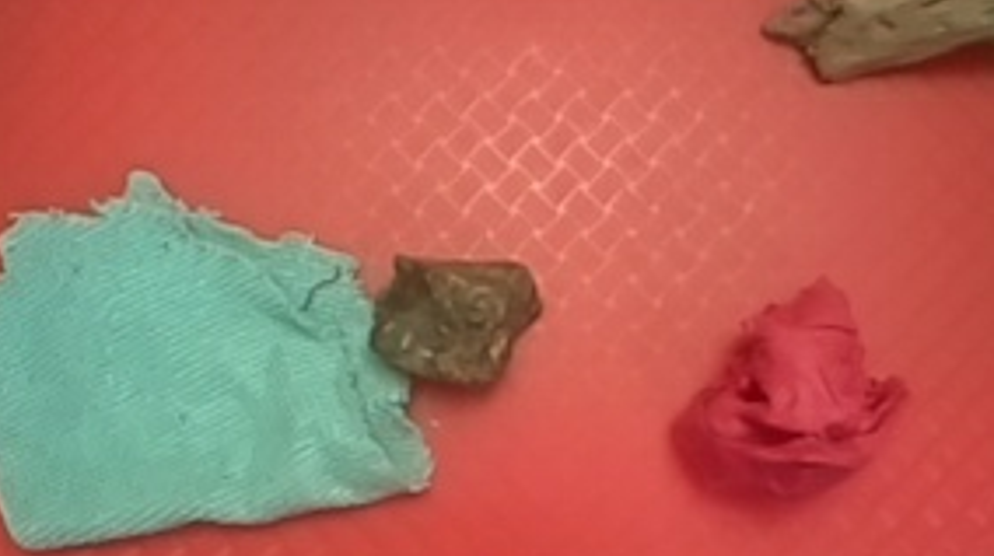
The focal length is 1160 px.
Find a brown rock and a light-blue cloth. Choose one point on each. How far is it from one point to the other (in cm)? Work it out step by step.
Brown rock: pixel (456, 316), depth ~ 26.1 cm
Light-blue cloth: pixel (162, 379), depth ~ 27.5 cm
Difference across the image ~ 7.3 cm
Depth difference = 27.5 - 26.1 = 1.4 cm
Distance = sqrt(difference across the image**2 + depth difference**2) = sqrt(7.3**2 + 1.4**2) = 7.4 cm
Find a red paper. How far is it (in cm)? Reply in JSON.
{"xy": [792, 400], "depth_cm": 23.9}
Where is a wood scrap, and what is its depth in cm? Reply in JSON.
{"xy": [908, 15], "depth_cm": 27.6}
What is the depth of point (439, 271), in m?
0.26
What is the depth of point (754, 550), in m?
0.28
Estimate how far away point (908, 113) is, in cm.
28.9
